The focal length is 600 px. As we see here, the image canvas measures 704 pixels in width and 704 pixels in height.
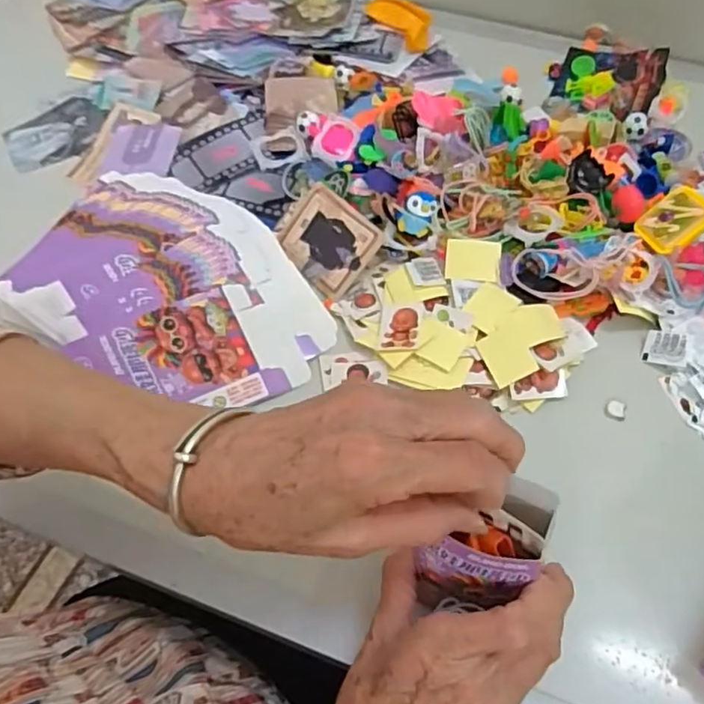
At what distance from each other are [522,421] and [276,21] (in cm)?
48.9

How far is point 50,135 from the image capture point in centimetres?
62.5

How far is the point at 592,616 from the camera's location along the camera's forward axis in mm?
313

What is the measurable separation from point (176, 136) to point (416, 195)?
238mm

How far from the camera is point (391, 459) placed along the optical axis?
20.7 cm

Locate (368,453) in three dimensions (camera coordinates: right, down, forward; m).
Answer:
(0.007, 0.036, 0.206)

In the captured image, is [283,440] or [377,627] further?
[377,627]

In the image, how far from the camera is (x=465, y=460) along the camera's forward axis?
0.22 metres

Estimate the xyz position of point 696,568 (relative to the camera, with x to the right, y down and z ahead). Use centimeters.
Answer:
(20.6, 13.0, 31.6)

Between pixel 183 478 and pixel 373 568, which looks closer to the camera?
pixel 183 478

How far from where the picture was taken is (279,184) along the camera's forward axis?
546 millimetres

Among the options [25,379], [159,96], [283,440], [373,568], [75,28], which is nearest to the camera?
[283,440]

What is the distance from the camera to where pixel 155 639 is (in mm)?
380

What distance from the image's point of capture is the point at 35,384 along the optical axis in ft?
0.92

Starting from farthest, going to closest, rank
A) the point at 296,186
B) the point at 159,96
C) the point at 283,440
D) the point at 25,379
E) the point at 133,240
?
1. the point at 159,96
2. the point at 296,186
3. the point at 133,240
4. the point at 25,379
5. the point at 283,440

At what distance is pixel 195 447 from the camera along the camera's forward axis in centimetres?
23.8

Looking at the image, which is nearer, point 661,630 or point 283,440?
point 283,440

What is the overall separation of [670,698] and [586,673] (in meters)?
0.05

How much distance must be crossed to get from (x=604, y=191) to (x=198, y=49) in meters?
0.41

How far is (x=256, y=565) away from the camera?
366 millimetres

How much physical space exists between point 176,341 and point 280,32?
0.37m

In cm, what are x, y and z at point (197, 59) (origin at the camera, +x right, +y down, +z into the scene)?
(-13.2, -26.3, 63.1)

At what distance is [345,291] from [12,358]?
23.0cm
